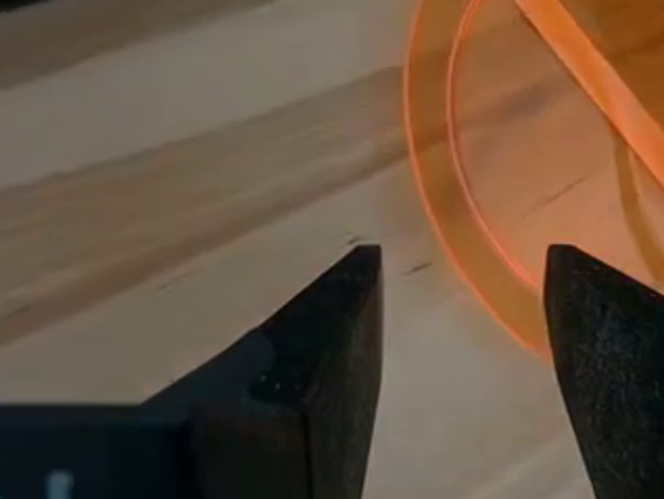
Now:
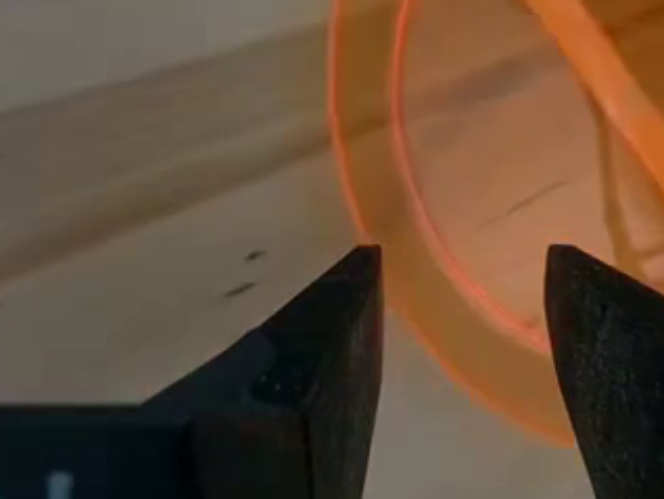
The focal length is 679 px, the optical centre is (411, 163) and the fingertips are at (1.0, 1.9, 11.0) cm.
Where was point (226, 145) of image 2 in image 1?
[333, 158]
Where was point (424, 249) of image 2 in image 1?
[479, 233]
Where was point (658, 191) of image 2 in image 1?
[659, 185]
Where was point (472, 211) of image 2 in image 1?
[514, 205]
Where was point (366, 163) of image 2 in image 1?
[432, 169]
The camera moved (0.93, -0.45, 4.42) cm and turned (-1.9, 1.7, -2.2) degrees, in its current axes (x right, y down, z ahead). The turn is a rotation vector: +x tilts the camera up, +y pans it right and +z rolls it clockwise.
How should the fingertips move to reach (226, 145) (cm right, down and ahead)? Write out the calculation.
In image 1: (333, 158)
Lens distortion: small
With the camera's turn undone = (333, 158) rotated by (1.9, -1.7, 2.2) degrees = (313, 132)
Disparity in x = 313 − 226 = 87 px
Pixels from centre = 313 − 411 = -98 px
Depth = (focal length × move right − pixels from centre × move ahead) / disparity = (679 × 0.93 − (-98) × 4.42) / 87 = (631.47 − (-433.16)) / 87 = 1064.63 / 87 = 12.2 cm
Right of the camera = (x − centre x) × depth / focal length = (226 − 411) × 12.2 / 679 = -3.3 cm
Down from the camera = (y − centre y) × depth / focal length = (145 − 163) × 12.2 / 679 = -0.3 cm
Offset = (right, down, depth) − fingertips = (-3.3, -0.3, 12.2) − (1.0, 1.9, 11.0) = (-4.3, -2.2, 1.2) cm
Between the fingers? no
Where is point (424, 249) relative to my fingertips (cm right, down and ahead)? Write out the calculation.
In image 1: (479, 233)
Lens distortion: small
With the camera's turn undone = (479, 233) rotated by (1.9, -1.7, 2.2) degrees = (456, 212)
Disparity in y = 212 − 249 = -37 px
Pixels from centre = 212 − 163 = 49 px
Depth = (focal length × move down − pixels from centre × move ahead) / disparity = (679 × (-0.45) − 49 × 4.42) / (-37) = (-305.55 − 216.58) / (-37) = -522.13 / (-37) = 14.1 cm
Right of the camera = (x − centre x) × depth / focal length = (424 − 411) × 14.1 / 679 = 0.3 cm
Down from the camera = (y − centre y) × depth / focal length = (249 − 163) × 14.1 / 679 = 1.8 cm
Offset = (right, down, depth) − fingertips = (0.3, 1.8, 14.1) − (1.0, 1.9, 11.0) = (-0.7, -0.1, 3.1) cm
Between the fingers? no
